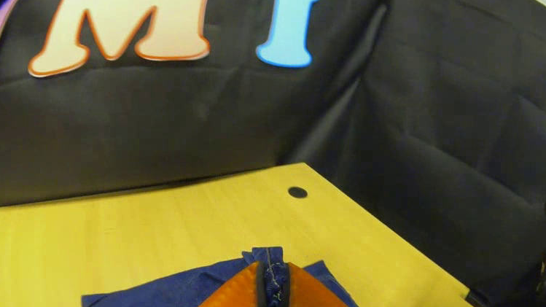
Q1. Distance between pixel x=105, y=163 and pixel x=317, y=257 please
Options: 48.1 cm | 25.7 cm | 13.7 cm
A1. 48.1 cm

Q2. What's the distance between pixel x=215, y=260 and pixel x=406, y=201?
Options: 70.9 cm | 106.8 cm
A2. 70.9 cm

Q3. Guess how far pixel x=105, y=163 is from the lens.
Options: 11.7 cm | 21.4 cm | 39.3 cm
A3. 39.3 cm

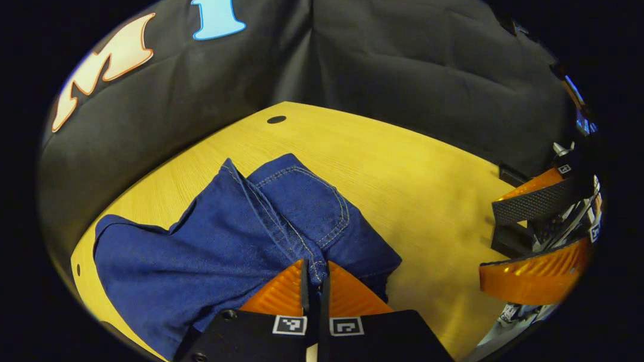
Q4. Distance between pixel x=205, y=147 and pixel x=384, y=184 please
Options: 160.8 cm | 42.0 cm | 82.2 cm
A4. 42.0 cm

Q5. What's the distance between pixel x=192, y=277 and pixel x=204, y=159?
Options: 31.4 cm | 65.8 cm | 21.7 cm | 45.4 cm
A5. 31.4 cm

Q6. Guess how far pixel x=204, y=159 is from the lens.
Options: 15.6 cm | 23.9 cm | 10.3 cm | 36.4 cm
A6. 36.4 cm

